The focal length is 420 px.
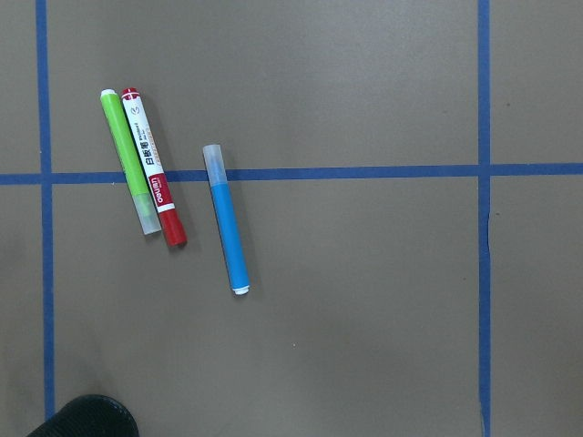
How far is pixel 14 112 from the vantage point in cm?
38.7

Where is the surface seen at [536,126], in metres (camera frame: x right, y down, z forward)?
(0.213, -0.079, 0.365)

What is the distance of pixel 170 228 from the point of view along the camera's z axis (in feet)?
1.210

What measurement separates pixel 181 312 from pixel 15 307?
156 mm

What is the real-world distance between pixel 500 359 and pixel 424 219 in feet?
0.458

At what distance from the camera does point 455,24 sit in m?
0.367

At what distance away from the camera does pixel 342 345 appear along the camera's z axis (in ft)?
1.230

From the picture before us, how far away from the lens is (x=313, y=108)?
374mm

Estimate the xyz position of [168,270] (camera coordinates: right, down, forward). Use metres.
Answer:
(-0.112, 0.049, 0.382)

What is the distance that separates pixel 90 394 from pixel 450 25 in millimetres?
464

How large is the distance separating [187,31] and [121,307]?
258 millimetres

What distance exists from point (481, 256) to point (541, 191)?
7.6cm

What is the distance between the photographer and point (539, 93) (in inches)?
14.34

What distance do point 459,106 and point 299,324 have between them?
239 millimetres

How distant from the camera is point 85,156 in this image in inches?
15.16

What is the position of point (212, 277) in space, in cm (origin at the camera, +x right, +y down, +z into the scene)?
(-7.1, 5.5, 38.0)

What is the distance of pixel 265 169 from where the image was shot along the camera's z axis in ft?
1.236

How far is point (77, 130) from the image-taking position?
1.263 ft
